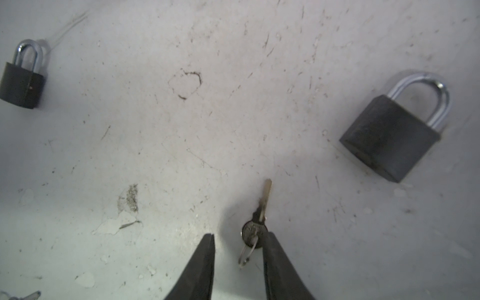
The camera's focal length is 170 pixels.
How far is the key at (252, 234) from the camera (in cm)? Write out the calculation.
Actual span ≈ 4.5 cm
Edges: (240, 265), (269, 195)
Apparent span = √((269 - 240)² + (265 - 195)²) = 76 px
Distance = focal length · actual span / apparent span = 170 · 4.5 / 76 = 10.1 cm
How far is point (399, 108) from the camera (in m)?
0.082
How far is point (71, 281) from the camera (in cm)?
12.8
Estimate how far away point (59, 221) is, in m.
0.133
